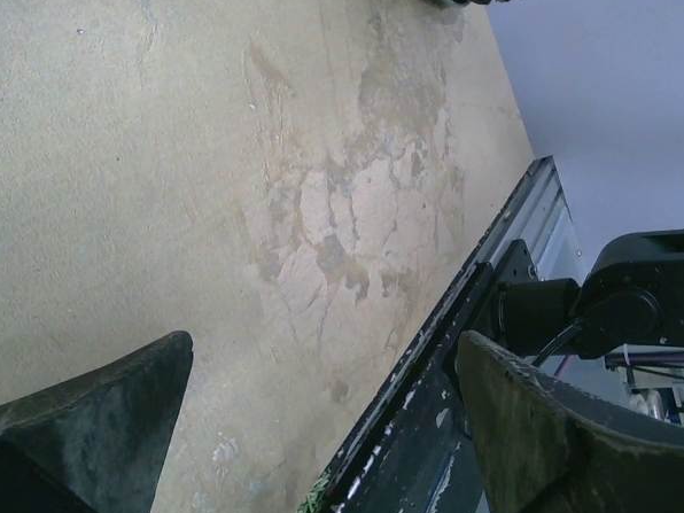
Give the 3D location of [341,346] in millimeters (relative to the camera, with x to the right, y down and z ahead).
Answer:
(0, 51, 253)

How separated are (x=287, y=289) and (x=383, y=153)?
0.14m

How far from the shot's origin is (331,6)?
29.5cm

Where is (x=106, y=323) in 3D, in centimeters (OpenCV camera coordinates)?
(-8.7, 2.4, 16.3)

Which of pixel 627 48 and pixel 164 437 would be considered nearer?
pixel 164 437

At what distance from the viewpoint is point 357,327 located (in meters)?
0.27

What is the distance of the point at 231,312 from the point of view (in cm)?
20.3

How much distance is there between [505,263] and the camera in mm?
417

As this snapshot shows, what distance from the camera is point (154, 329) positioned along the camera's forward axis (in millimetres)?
176

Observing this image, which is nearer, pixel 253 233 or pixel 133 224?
pixel 133 224

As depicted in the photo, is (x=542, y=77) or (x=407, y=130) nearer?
(x=407, y=130)

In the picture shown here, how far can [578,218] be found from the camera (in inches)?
23.97

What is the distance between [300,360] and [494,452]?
0.13m

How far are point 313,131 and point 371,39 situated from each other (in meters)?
0.11

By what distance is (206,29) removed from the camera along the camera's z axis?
0.713ft

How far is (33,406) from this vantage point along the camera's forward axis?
0.272 ft

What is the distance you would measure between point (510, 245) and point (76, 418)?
42.8 centimetres

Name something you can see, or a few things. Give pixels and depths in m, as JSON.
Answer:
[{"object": "black base rail", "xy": [435, 424], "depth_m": 0.302}]
